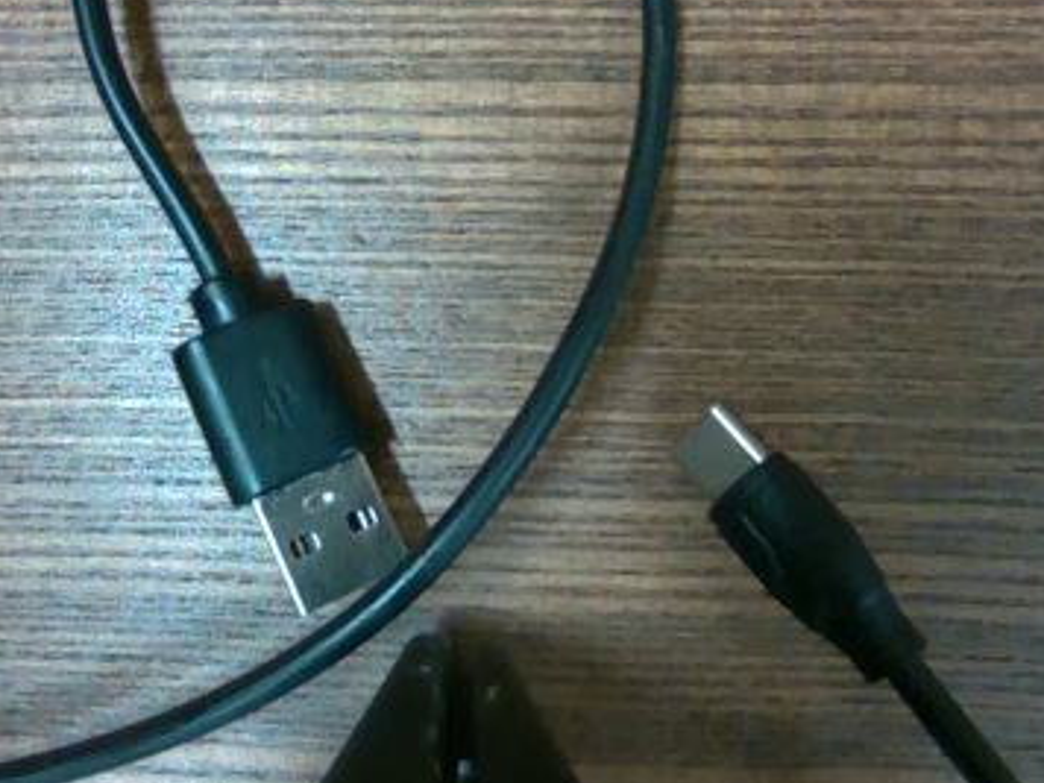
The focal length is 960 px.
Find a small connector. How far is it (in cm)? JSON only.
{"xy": [262, 373], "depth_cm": 9.5}
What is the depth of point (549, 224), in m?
0.102
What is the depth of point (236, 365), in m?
0.095
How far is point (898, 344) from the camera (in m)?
0.098
